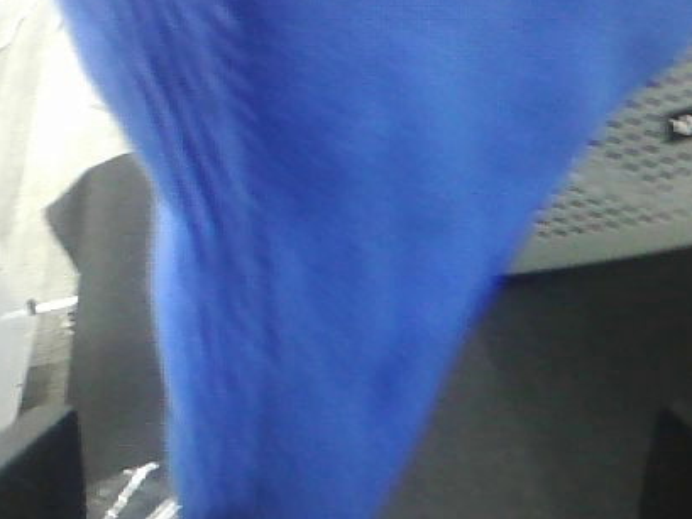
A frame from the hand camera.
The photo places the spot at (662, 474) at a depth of 0.114 meters.
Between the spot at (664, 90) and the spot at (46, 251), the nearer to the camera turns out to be the spot at (664, 90).
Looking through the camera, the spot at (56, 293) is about 1.414 meters away.
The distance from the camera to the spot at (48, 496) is 0.107 meters.
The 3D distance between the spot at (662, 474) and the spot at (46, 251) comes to 1.526 meters.
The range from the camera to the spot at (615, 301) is 0.445 meters.
